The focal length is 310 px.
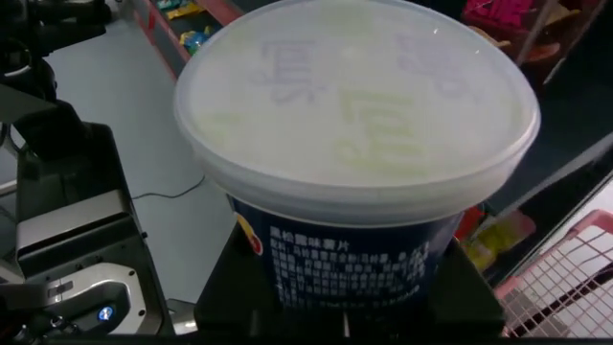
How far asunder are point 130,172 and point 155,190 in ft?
0.672

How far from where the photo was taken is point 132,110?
1.813 m

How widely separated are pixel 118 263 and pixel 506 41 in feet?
1.628

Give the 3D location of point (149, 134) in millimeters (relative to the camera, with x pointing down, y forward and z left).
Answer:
(-205, 1663, 822)

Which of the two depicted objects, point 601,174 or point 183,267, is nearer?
point 601,174

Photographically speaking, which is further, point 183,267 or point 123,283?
point 183,267

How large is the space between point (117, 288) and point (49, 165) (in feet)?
0.781

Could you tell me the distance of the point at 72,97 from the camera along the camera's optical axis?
1995 mm

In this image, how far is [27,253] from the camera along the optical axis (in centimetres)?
39.9

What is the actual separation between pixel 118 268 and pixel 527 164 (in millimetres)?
492

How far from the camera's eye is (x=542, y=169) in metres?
0.301

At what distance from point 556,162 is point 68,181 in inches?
24.48

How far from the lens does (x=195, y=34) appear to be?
1.297 meters

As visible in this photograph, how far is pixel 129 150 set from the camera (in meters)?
1.613

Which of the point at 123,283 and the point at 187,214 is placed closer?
the point at 123,283

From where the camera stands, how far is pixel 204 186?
145.7cm

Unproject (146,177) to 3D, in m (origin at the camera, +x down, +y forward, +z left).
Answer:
(0.022, 1.481, 0.750)

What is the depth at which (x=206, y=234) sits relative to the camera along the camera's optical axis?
1.297 m

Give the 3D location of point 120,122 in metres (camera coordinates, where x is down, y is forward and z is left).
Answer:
(-0.289, 1.768, 1.044)

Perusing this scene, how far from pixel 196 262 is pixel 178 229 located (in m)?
0.186

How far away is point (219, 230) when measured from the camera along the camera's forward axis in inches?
51.16
